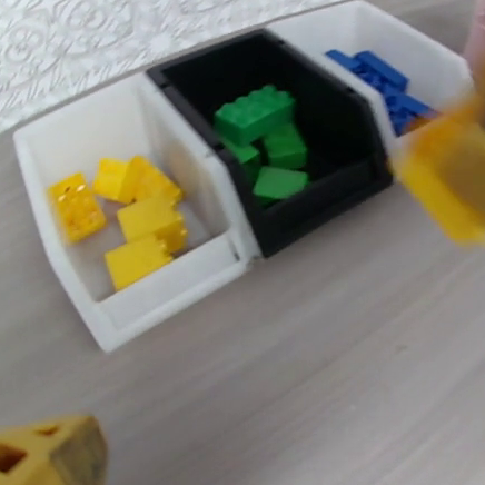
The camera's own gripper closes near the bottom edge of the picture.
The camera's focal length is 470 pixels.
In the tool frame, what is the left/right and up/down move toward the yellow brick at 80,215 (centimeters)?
Left 16.9 centimeters, down 6.2 centimeters.

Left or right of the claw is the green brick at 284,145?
Left.

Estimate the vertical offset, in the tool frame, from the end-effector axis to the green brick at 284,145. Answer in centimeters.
Down 3.3 centimeters.

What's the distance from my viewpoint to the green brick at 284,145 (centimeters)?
37.9 centimeters.

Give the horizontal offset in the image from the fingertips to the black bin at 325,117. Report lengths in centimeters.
Right 2.1 centimeters.

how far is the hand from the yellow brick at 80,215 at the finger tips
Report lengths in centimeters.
29.9 centimeters.

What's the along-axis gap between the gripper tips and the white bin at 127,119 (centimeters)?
30.5 centimeters.

